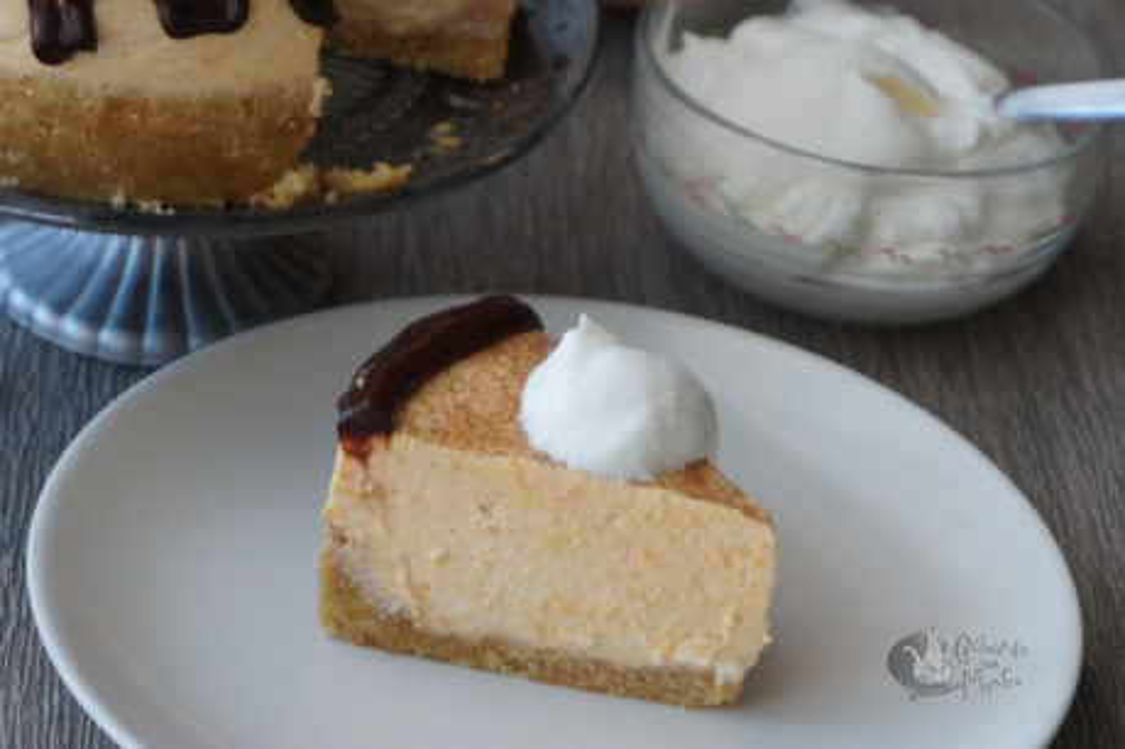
Query: How far does the camera sit from the graham cracker crust seen at (505, 654)? Measure in m.
Result: 0.443m
Query: Judging by depth only, is the dollop of whipped cream seen at (617, 407) nearer to the viewer than point (1040, 106)?
Result: yes
Query: How do point (659, 564) and point (688, 121) compare, which is closer to the camera?
Result: point (659, 564)
Query: 1m — is point (957, 346) closer than that to the camera?
Result: yes
